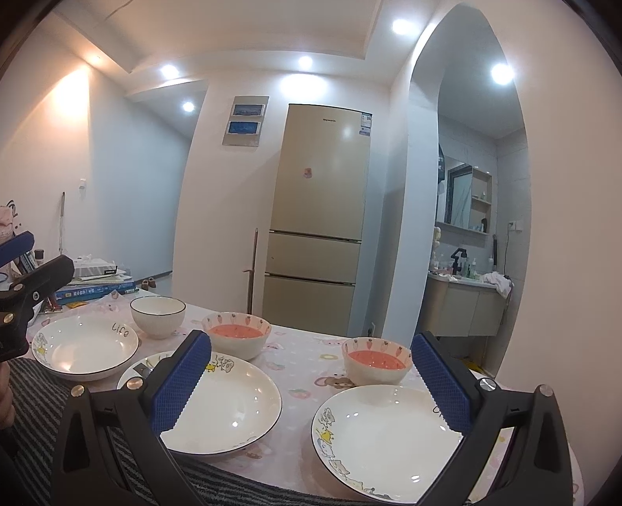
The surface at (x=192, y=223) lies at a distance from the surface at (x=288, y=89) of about one hundred forty-four centimetres.
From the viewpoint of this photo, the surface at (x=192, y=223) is one hundred eighty-five centimetres away.
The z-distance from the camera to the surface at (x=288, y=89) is one hundred eighty centimetres.
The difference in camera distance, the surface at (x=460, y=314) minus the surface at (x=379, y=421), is one hundred twenty centimetres.
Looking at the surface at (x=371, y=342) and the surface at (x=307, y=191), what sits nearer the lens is the surface at (x=371, y=342).
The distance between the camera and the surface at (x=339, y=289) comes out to one hundred thirty-seven centimetres.
